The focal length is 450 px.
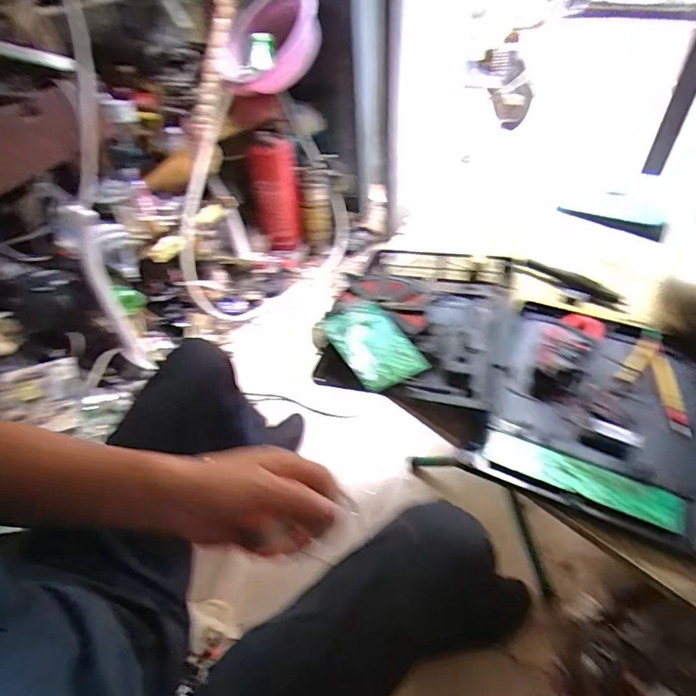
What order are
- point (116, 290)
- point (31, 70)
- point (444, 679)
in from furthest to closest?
point (116, 290), point (31, 70), point (444, 679)

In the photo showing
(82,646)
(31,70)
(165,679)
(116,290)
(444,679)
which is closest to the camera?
(82,646)

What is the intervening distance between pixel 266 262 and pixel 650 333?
120.3cm

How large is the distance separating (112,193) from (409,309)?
3.581 ft

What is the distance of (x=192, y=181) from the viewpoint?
57.44 inches

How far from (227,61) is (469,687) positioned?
1740 mm

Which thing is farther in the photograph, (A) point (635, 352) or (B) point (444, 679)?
(B) point (444, 679)

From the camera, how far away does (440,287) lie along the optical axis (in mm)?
837

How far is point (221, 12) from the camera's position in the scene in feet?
4.93

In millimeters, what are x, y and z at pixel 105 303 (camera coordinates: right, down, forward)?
(-661, -122, 1233)

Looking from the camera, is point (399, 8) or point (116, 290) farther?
point (399, 8)

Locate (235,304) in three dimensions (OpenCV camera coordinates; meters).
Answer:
(-0.382, -0.150, 1.540)

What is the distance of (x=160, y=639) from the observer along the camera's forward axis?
455mm

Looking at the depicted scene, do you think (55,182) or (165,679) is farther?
(55,182)

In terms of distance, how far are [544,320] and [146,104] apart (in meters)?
1.37

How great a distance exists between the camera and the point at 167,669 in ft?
1.46

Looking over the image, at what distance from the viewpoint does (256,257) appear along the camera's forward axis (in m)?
1.58

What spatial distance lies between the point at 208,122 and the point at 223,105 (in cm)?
10.5

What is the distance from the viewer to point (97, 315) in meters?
1.21

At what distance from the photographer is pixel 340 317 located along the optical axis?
2.262 ft

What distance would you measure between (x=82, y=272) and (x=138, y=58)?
71.2cm

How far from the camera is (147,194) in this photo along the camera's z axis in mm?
1386

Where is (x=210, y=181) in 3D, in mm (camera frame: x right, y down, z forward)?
(-442, -536, 1457)
